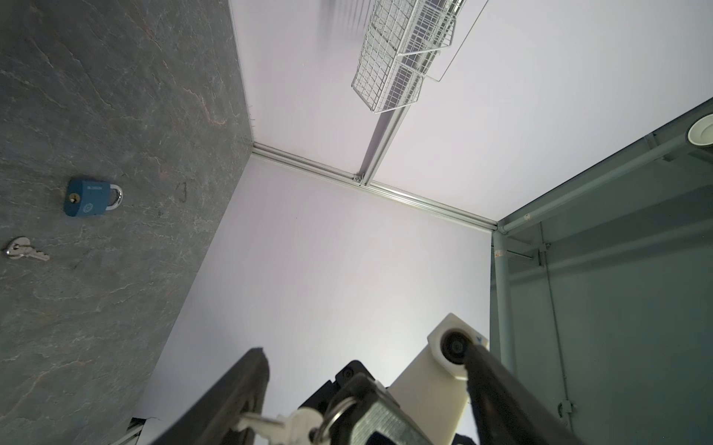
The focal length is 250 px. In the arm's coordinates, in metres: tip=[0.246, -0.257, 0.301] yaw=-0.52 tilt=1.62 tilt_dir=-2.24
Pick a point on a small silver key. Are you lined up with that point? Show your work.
Small silver key: pixel (297, 420)
Going straight down, the gripper lands: left of the picture
Error right in the picture ≈ -0.018 m (as if seen from straight overhead; perspective puts the point's pixel right of the landing spot)
Error up in the picture ≈ 0.013 m
Picture right, in the arm's axes = (cos(yaw), sin(yaw)) = (cos(-0.52), sin(-0.52)) = (0.868, -0.497)
Picture up, in the arm's axes = (-sin(yaw), cos(yaw)) = (0.497, 0.868)
Move = error right * picture right + error up * picture up = -0.018 * (0.868, -0.497) + 0.013 * (0.497, 0.868) = (-0.009, 0.020) m
New position = tip + move = (0.246, -0.257) + (-0.009, 0.020) = (0.237, -0.237) m
Distance to move = sqrt((-0.009)^2 + 0.020^2) = 0.022 m
Lined up (within 0.02 m)? 0.022 >= 0.02, so no
